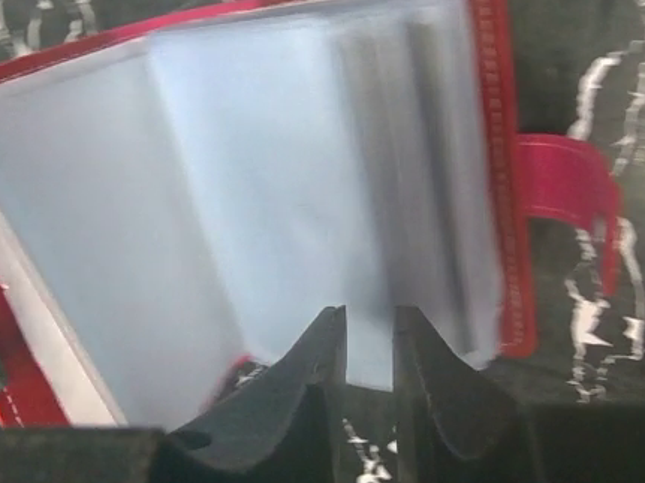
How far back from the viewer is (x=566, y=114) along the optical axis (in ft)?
0.49

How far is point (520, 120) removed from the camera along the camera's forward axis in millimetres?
153

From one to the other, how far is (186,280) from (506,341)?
86 mm

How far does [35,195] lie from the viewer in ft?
0.45

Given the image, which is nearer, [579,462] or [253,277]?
[579,462]

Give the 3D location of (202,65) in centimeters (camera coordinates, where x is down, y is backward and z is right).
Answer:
(-4.0, -14.9, -2.7)

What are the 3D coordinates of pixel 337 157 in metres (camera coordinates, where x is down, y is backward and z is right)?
(-0.018, -0.142, 0.004)

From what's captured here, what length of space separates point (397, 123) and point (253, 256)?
54 mm

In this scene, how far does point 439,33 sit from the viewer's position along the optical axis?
134 mm

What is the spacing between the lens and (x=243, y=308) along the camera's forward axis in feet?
0.59

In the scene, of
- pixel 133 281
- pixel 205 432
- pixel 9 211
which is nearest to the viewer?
pixel 205 432

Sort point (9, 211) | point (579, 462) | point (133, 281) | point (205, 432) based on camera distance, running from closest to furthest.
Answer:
point (579, 462) → point (205, 432) → point (9, 211) → point (133, 281)

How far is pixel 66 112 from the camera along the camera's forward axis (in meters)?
0.14

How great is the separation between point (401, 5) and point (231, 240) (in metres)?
0.07

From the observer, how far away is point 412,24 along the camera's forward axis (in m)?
0.13

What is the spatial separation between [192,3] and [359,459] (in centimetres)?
15.6

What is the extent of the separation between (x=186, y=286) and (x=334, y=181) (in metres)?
0.05

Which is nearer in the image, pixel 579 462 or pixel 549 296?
pixel 579 462

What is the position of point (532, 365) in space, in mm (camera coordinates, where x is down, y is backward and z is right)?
(36, -185, 61)

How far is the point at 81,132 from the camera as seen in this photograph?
0.14 meters

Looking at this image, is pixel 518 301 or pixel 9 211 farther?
pixel 518 301

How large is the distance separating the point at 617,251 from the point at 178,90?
0.378ft

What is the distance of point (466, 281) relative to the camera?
15.8cm
